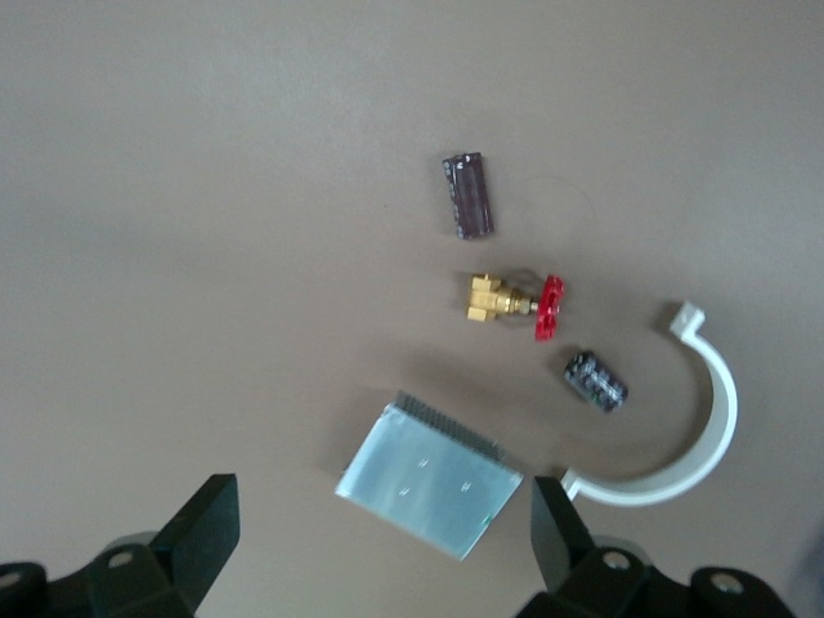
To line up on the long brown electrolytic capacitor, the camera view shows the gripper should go up.
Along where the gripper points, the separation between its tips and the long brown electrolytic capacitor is 225 mm.
